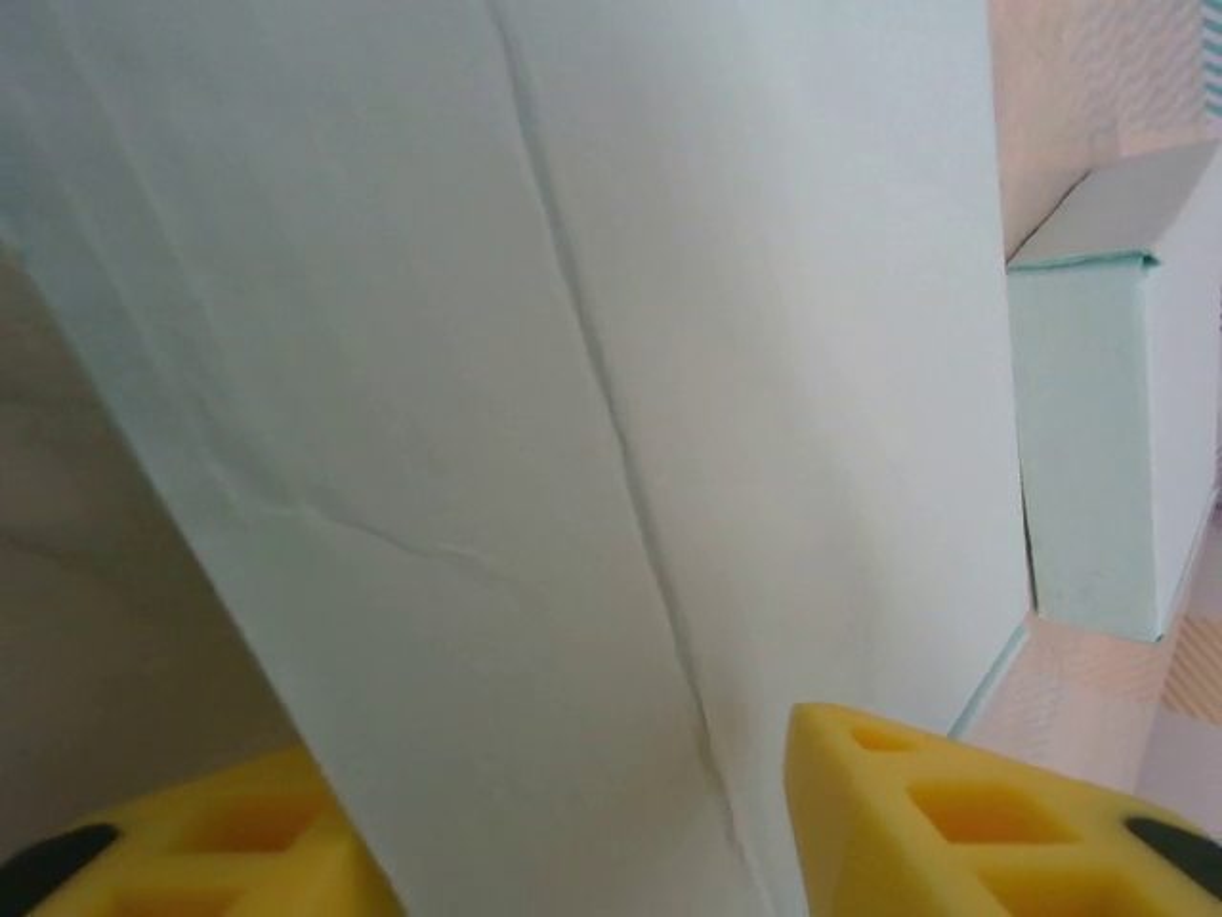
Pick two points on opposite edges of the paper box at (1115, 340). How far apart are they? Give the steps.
Actual span ≈ 17.6 cm
Endpoints: (1115, 165), (1115, 633)
Apparent span = 633 − 165 = 468 px
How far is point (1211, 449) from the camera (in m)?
0.306
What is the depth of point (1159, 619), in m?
0.272
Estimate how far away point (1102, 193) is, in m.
0.264
